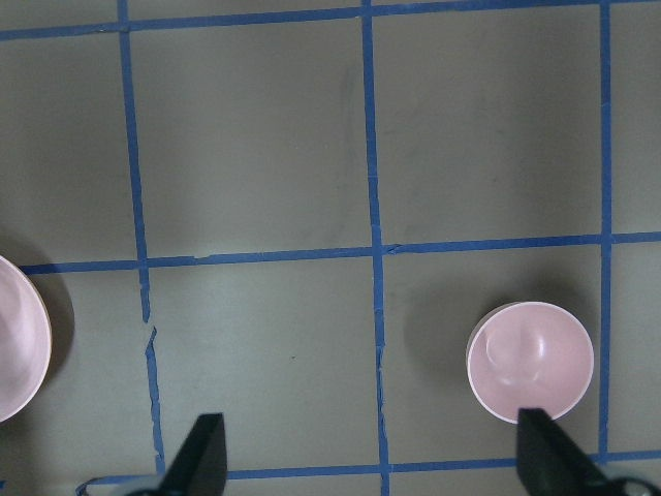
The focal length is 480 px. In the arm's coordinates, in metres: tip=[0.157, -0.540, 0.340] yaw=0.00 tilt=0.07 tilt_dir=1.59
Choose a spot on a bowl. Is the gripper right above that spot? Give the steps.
Bowl: pixel (530, 361)
Where the gripper would land: (348, 293)
Offset right in the image ≈ 0.188 m
Offset up in the image ≈ -0.075 m
Image right, in the arm's axes = (cos(yaw), sin(yaw)) = (cos(0.00), sin(0.00)) = (1.000, 0.000)
Image up, in the arm's axes = (-sin(yaw), cos(yaw)) = (0.000, 1.000)
Move = offset right × image right + offset up × image up = 0.188 × (1.000, 0.000) + (-0.075) × (0.000, 1.000) = (0.188, -0.075) m
Target = tip + move = (0.157, -0.540) + (0.188, -0.075) = (0.345, -0.615) m
Length of the move = √(0.188² + (-0.075)²) = 0.202 m
Lined up (within 0.02 m)? 0.202 ≥ 0.02, so no
